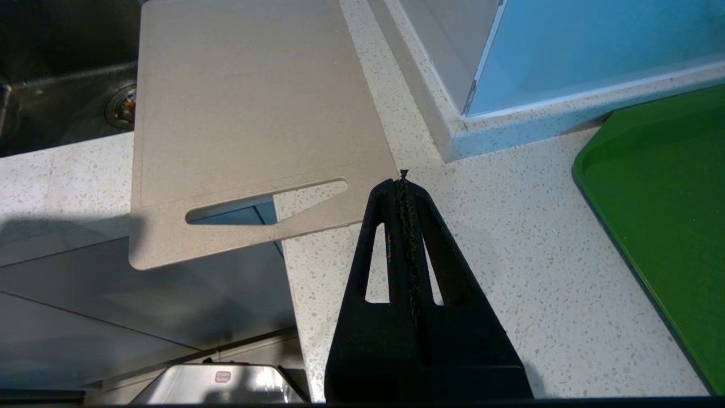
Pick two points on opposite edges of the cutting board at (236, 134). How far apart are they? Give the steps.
Real size ≈ 26.4 cm
Opposite edges: (135, 134), (384, 134)
Size in the image = 384 − 135 = 249 px
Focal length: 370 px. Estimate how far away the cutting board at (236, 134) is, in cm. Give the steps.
Distance from the camera = focal length × real size ÷ size in the image = 370 × 26.4 ÷ 249 = 39.2 cm
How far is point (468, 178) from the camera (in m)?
0.36
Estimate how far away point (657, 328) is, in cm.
29.0
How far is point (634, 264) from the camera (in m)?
0.31
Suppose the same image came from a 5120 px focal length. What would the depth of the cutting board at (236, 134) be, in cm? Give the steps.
Distance from the camera = focal length × real size ÷ size in the image = 5120 × 26.4 ÷ 249 = 542.8 cm
